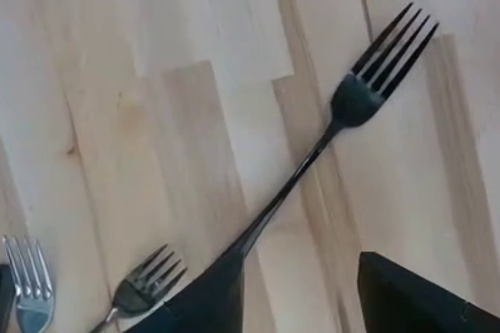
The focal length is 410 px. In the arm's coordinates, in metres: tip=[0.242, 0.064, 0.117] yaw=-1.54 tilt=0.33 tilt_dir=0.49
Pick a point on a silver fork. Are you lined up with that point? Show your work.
Silver fork: pixel (28, 279)
Where the gripper would land: (324, 224)
Gap right in the picture: about -0.178 m
Gap up in the picture: about -0.037 m
Picture right, in the arm's axes = (cos(yaw), sin(yaw)) = (cos(-1.54), sin(-1.54)) = (0.031, -1.000)
Picture up, in the arm's axes = (-sin(yaw), cos(yaw)) = (1.000, 0.031)
Move = gap right * picture right + gap up * picture up = -0.178 * (0.031, -1.000) + (-0.037) * (1.000, 0.031) = (-0.043, 0.177) m
New position = tip + move = (0.242, 0.064) + (-0.043, 0.177) = (0.199, 0.241) m
Distance to move = sqrt((-0.043)^2 + 0.177^2) = 0.182 m
Lined up (within 0.02 m)? 0.182 >= 0.02, so no
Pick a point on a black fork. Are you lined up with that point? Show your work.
Black fork: pixel (376, 68)
Where the gripper would land: (324, 224)
Gap right in the picture: about 0.026 m
Gap up in the picture: about 0.085 m
Picture right, in the arm's axes = (cos(yaw), sin(yaw)) = (cos(-1.54), sin(-1.54)) = (0.031, -1.000)
Picture up, in the arm's axes = (-sin(yaw), cos(yaw)) = (1.000, 0.031)
Move = gap right * picture right + gap up * picture up = 0.026 * (0.031, -1.000) + 0.085 * (1.000, 0.031) = (0.086, -0.023) m
New position = tip + move = (0.242, 0.064) + (0.086, -0.023) = (0.328, 0.041) m
Distance to move = sqrt(0.086^2 + (-0.023)^2) = 0.089 m
Lined up (within 0.02 m)? 0.089 >= 0.02, so no
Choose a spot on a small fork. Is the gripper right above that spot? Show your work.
Small fork: pixel (152, 278)
Where the gripper would land: (324, 224)
Gap right in the picture: about -0.100 m
Gap up in the picture: about -0.033 m
Picture right, in the arm's axes = (cos(yaw), sin(yaw)) = (cos(-1.54), sin(-1.54)) = (0.031, -1.000)
Picture up, in the arm's axes = (-sin(yaw), cos(yaw)) = (1.000, 0.031)
Move = gap right * picture right + gap up * picture up = -0.100 * (0.031, -1.000) + (-0.033) * (1.000, 0.031) = (-0.036, 0.099) m
New position = tip + move = (0.242, 0.064) + (-0.036, 0.099) = (0.206, 0.163) m
Distance to move = sqrt((-0.036)^2 + 0.099^2) = 0.105 m
Lined up (within 0.02 m)? 0.105 >= 0.02, so no
